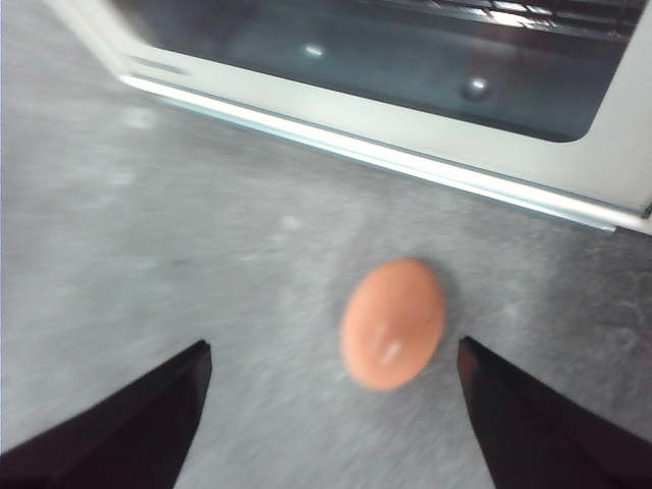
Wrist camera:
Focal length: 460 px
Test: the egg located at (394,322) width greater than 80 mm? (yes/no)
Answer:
No
